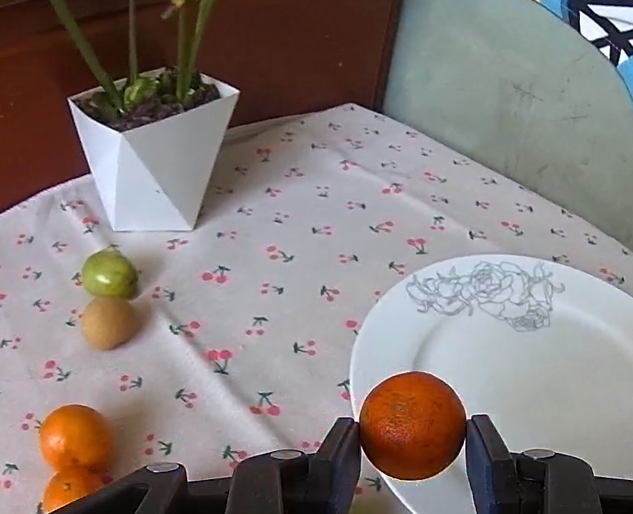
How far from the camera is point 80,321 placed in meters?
0.294

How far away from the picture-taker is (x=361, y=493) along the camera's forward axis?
0.222 meters

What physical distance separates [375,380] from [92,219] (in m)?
0.228

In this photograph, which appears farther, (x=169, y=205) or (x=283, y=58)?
(x=283, y=58)

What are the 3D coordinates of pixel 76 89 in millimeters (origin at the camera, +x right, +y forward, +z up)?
(-166, 352, 113)

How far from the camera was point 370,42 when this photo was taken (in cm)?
50.0

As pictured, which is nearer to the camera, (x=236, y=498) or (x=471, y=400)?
(x=236, y=498)

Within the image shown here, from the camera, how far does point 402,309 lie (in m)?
0.293

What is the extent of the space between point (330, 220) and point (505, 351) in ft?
0.494

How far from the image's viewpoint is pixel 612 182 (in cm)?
40.1

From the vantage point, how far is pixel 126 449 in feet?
0.767

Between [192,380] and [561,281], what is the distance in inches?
8.63

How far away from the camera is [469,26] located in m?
0.460

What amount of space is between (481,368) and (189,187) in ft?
0.667

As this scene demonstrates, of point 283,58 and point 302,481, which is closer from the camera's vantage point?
point 302,481

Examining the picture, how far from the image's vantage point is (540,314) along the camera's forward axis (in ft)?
1.006

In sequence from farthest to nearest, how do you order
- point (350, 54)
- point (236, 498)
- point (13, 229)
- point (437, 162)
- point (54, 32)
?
point (350, 54)
point (437, 162)
point (13, 229)
point (54, 32)
point (236, 498)

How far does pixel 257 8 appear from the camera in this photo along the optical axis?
0.406m

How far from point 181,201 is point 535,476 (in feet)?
0.952

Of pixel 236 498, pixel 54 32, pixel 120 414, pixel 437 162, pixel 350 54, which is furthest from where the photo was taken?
pixel 350 54

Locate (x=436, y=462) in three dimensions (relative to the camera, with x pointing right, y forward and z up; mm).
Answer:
(29, 134, -52)

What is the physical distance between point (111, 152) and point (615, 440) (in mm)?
312

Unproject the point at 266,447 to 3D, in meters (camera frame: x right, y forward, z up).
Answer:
(-0.024, 0.239, -0.083)
